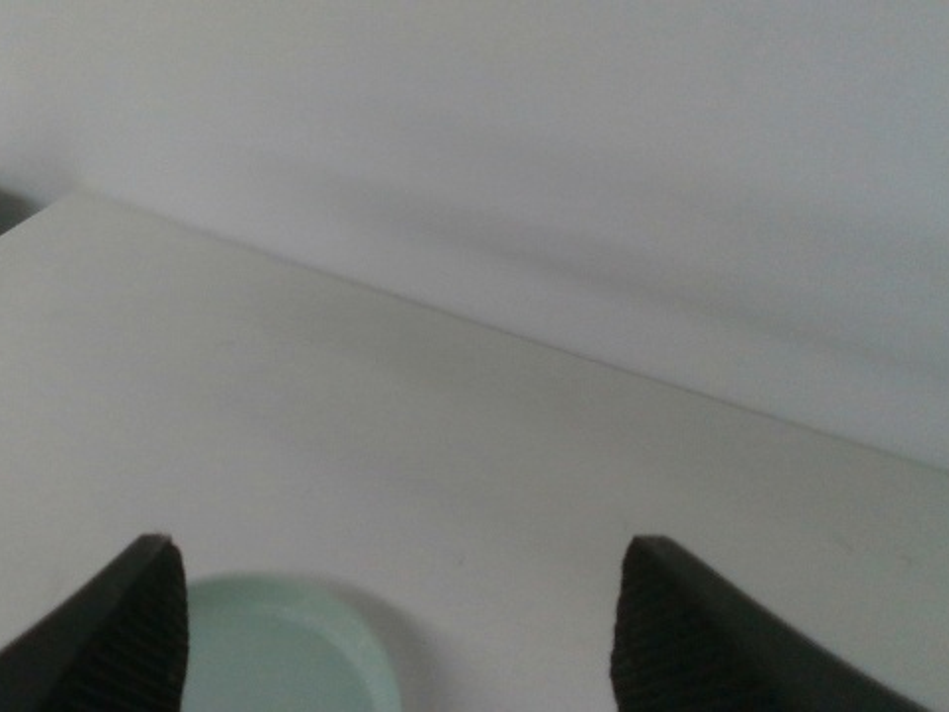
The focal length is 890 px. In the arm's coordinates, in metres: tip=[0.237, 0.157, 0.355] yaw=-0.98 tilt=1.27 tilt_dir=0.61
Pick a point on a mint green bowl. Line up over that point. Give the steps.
Mint green bowl: pixel (289, 655)
Spot straight below the gripper: below the image
Error right in the image ≈ -0.070 m
Error up in the image ≈ 0.218 m
Image right, in the arm's axes = (cos(yaw), sin(yaw)) = (cos(-0.98), sin(-0.98)) = (0.557, -0.830)
Image up, in the arm's axes = (-sin(yaw), cos(yaw)) = (0.830, 0.557)
Move = error right * image right + error up * image up = -0.070 * (0.557, -0.830) + 0.218 * (0.830, 0.557) = (0.142, 0.180) m
New position = tip + move = (0.237, 0.157) + (0.142, 0.180) = (0.379, 0.337) m
Distance to move = sqrt(0.142^2 + 0.180^2) = 0.229 m
Lined up before the move (within 0.02 m)? 0.229 >= 0.02, so no
